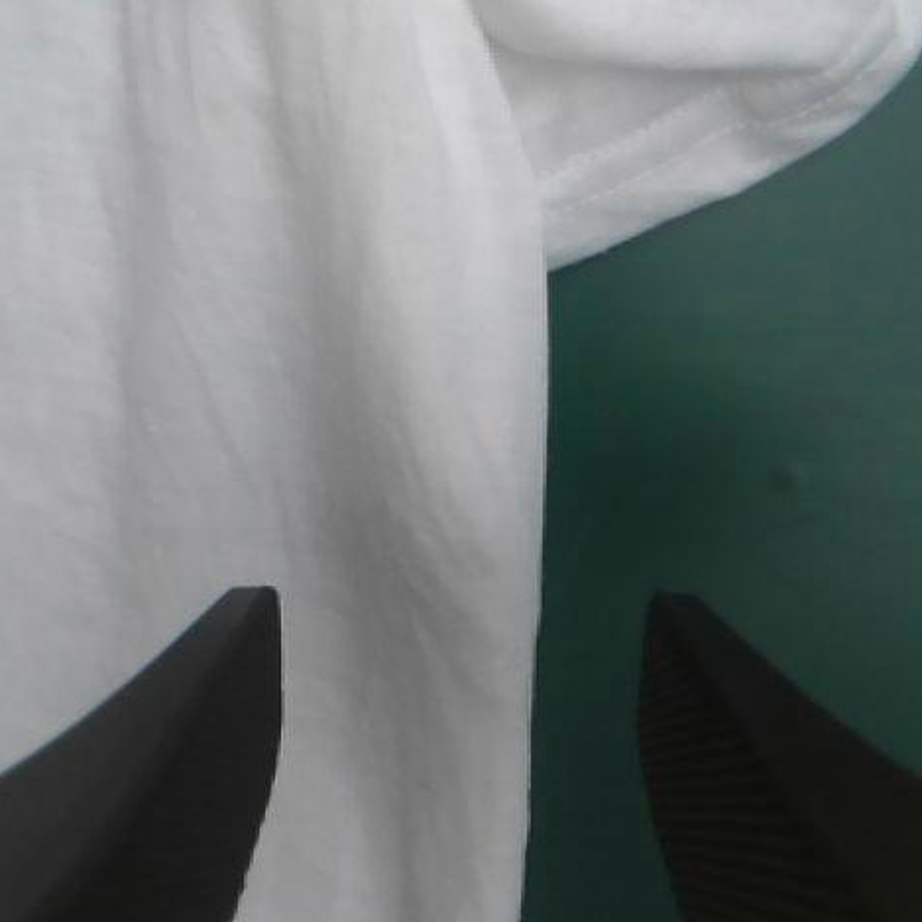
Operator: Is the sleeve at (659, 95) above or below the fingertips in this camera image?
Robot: In the camera image, the sleeve at (659, 95) is above the fingertips.
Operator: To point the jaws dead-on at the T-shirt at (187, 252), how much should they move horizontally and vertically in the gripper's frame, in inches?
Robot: Move the gripper 1.8in to the left and 1.5in up.
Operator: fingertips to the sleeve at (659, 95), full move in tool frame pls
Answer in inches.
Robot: In the end effector's own frame, reaching the sleeve at (659, 95) takes a move of 1.3in to the right, 2.5in up and 2.4in forward.
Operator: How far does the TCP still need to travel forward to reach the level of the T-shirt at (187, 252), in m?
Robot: That'd be 0.059m.
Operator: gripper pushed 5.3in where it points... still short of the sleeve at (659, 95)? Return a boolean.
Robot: false
